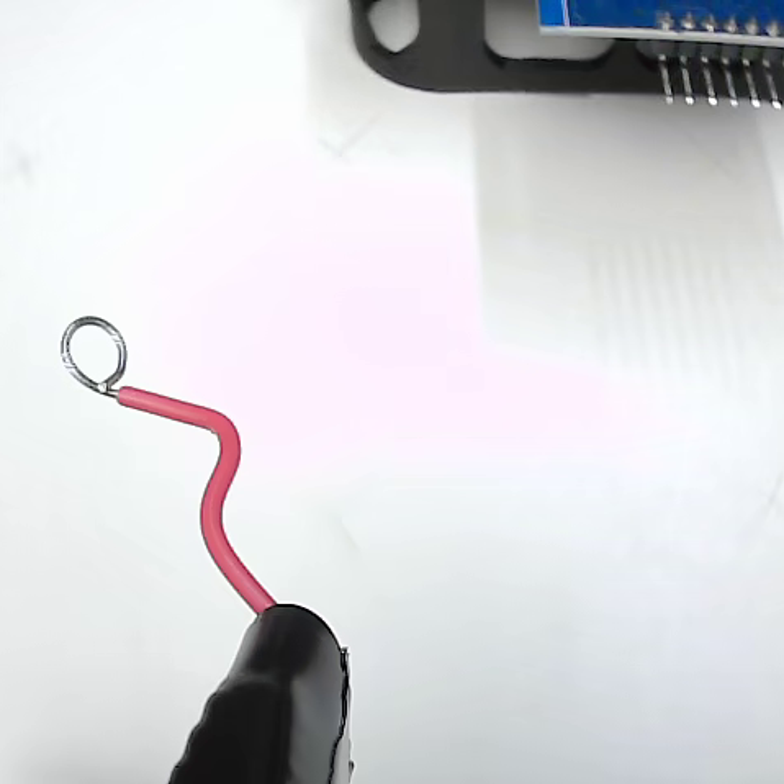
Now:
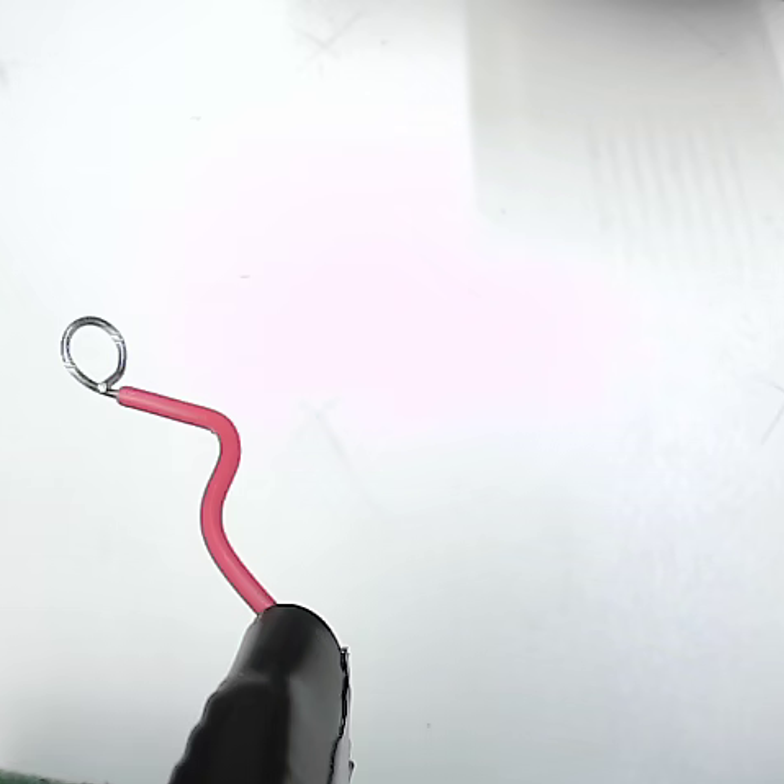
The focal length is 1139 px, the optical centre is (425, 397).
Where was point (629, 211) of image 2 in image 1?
[623, 321]
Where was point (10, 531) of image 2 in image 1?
[41, 606]
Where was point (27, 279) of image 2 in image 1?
[55, 367]
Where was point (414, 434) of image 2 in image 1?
[419, 530]
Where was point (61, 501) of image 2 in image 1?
[89, 581]
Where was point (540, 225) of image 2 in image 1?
[540, 333]
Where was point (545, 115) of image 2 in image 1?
[548, 225]
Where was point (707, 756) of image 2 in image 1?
out of view
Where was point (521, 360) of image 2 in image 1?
[519, 463]
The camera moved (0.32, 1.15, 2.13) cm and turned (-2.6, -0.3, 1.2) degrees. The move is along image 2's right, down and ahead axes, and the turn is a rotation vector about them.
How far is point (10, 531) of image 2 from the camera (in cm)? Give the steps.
Same point in image 1: (41, 606)
Lens distortion: too large to triangulate
Depth by eye ≈ 25.5 cm
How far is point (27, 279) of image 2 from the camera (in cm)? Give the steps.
Same point in image 1: (55, 367)
Lens distortion: too large to triangulate
Depth by eye ≈ 28.6 cm
